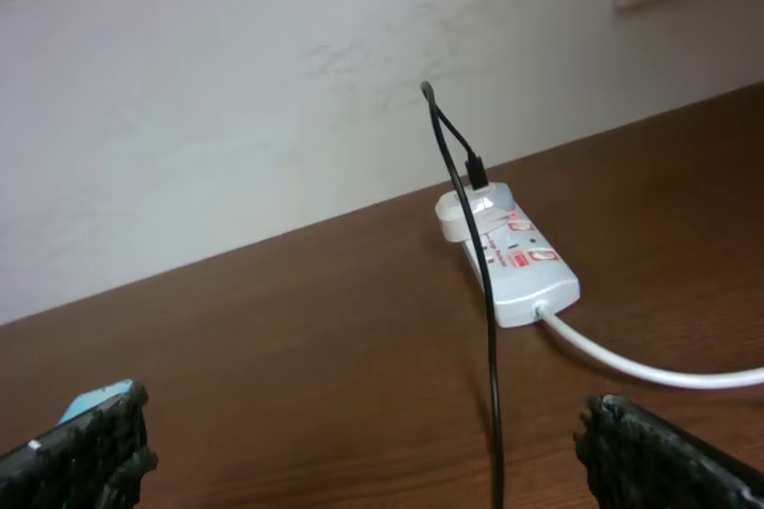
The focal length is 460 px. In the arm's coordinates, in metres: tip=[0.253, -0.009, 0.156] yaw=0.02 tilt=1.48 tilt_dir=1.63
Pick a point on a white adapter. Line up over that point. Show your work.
White adapter: pixel (534, 280)
Where the gripper would land: below the image
Gap right in the image ≈ 0.078 m
Gap up in the image ≈ 0.222 m
Image right, in the arm's axes = (cos(yaw), sin(yaw)) = (cos(0.02), sin(0.02)) = (1.000, 0.020)
Image up, in the arm's axes = (-sin(yaw), cos(yaw)) = (-0.020, 1.000)
Move = gap right × image right + gap up × image up = 0.078 × (1.000, 0.020) + 0.222 × (-0.020, 1.000) = (0.074, 0.224) m
Goal = tip + move = (0.253, -0.009) + (0.074, 0.224) = (0.327, 0.215) m
Distance to move = √(0.074² + 0.224²) = 0.236 m
Lined up before moving (within 0.02 m)? 0.236 ≥ 0.02, so no
